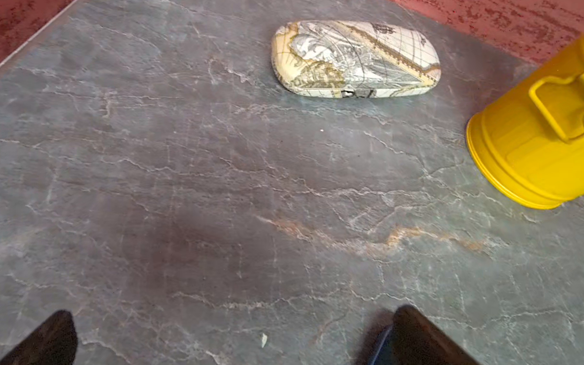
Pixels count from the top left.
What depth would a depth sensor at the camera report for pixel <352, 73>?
About 265 mm.

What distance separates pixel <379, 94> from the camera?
About 294 mm.

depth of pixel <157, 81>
About 234 mm.

